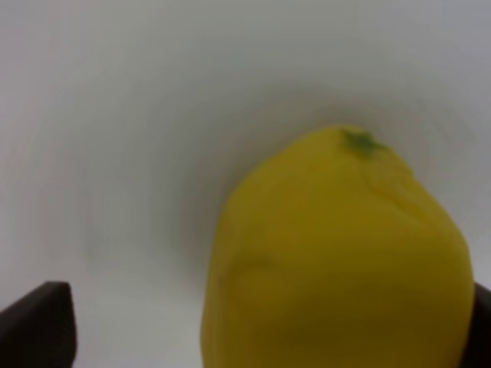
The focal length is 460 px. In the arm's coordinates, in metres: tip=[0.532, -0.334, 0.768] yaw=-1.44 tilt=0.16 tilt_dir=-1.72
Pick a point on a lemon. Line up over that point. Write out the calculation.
Lemon: pixel (340, 264)
Spot straight below the gripper: (246, 247)
Offset right in the picture ≈ 0.009 m
Offset up in the picture ≈ 0.029 m, after correcting for the viewing angle (in raw pixels, the point is below the landing spot)
Picture right, in the arm's axes = (cos(yaw), sin(yaw)) = (cos(-1.44), sin(-1.44)) = (0.130, -0.991)
Picture up, in the arm's axes = (-sin(yaw), cos(yaw)) = (0.991, 0.130)
Move = offset right × picture right + offset up × picture up = 0.009 × (0.130, -0.991) + 0.029 × (0.991, 0.130) = (0.030, -0.005) m
Goal = tip + move = (0.532, -0.334) + (0.030, -0.005) = (0.562, -0.339) m
Distance to move = √(0.030² + (-0.005)²) = 0.030 m
Lined up already (within 0.02 m)? 0.030 ≥ 0.02, so no
